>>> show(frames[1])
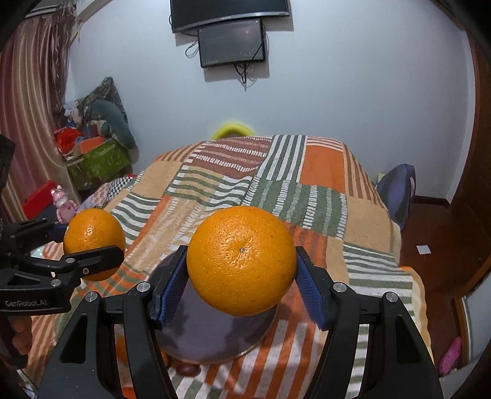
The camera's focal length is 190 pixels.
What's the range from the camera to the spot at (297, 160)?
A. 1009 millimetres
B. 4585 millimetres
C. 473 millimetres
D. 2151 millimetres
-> C
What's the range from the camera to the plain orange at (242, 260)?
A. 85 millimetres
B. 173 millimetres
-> A
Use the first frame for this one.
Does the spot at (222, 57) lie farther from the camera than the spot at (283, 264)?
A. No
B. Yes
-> B
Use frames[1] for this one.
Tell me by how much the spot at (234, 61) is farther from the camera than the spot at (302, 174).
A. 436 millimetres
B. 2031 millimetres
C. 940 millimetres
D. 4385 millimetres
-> A
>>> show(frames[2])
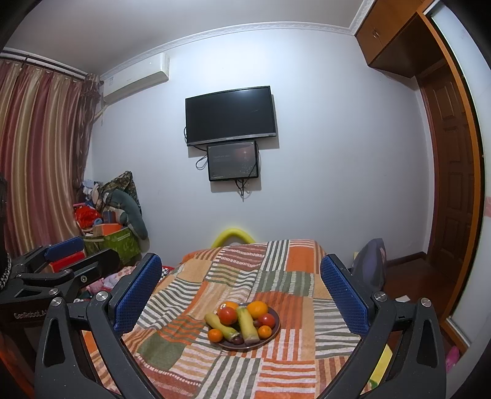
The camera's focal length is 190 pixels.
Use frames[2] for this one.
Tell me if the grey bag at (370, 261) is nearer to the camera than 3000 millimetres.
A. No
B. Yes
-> B
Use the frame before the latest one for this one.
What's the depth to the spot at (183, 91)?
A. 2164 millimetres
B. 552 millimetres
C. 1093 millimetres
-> C
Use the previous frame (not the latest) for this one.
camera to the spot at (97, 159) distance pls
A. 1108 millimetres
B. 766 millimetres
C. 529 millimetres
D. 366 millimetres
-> A
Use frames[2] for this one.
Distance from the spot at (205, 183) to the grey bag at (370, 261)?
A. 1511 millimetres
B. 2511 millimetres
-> A
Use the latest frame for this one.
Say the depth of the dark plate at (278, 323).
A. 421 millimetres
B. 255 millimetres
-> A
